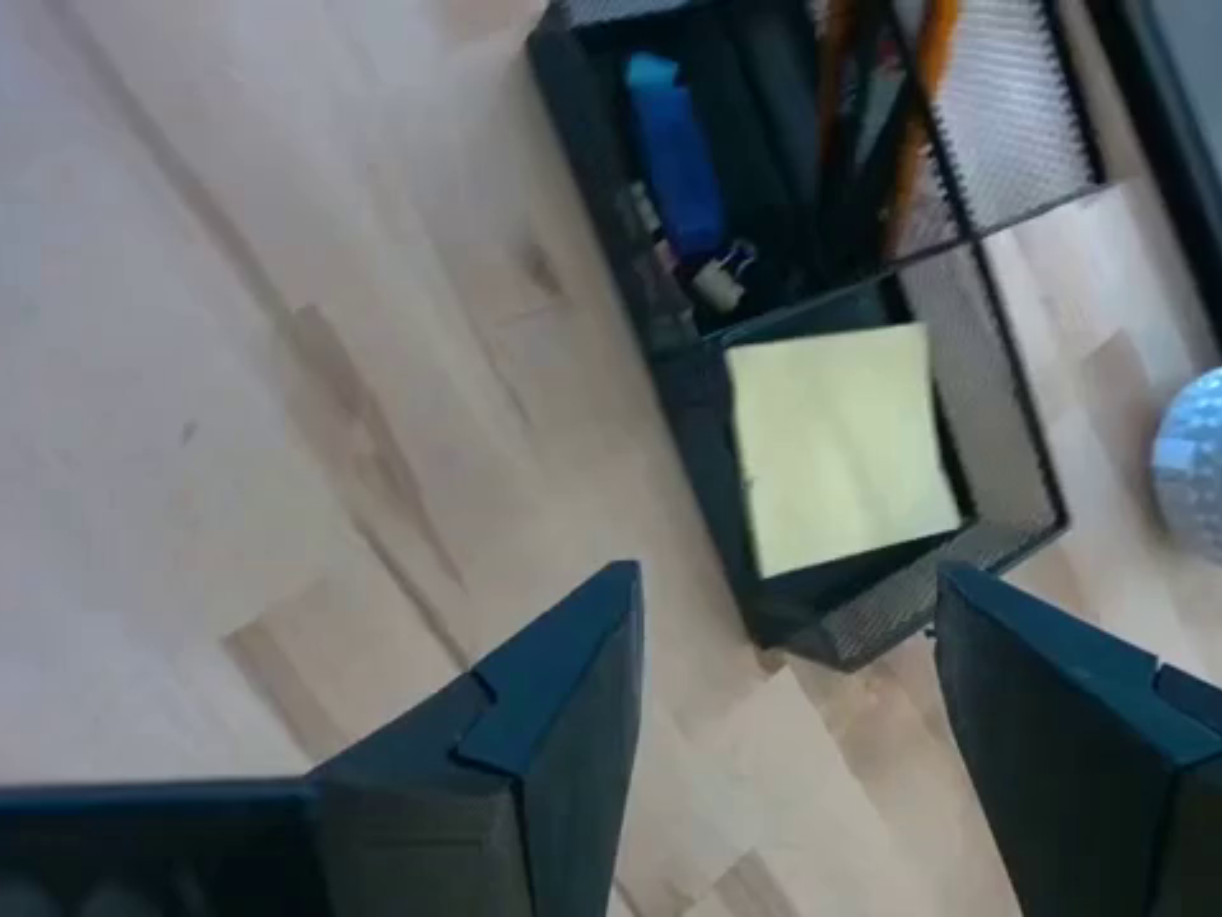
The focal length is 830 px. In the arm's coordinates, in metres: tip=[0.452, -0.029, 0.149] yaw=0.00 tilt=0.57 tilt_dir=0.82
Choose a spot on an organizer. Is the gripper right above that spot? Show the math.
Organizer: pixel (808, 332)
Going straight down, the gripper lands at: (557, 535)
Gap right in the image ≈ 0.087 m
Gap up in the image ≈ 0.070 m
Image right, in the arm's axes = (cos(yaw), sin(yaw)) = (cos(0.00), sin(0.00)) = (1.000, 0.000)
Image up, in the arm's axes = (-sin(yaw), cos(yaw)) = (0.000, 1.000)
Move = gap right × image right + gap up × image up = 0.087 × (1.000, 0.000) + 0.070 × (0.000, 1.000) = (0.087, 0.070) m
Goal = tip + move = (0.452, -0.029) + (0.087, 0.070) = (0.539, 0.041) m
Length of the move = √(0.087² + 0.070²) = 0.112 m
Lined up (within 0.02 m)? 0.112 ≥ 0.02, so no
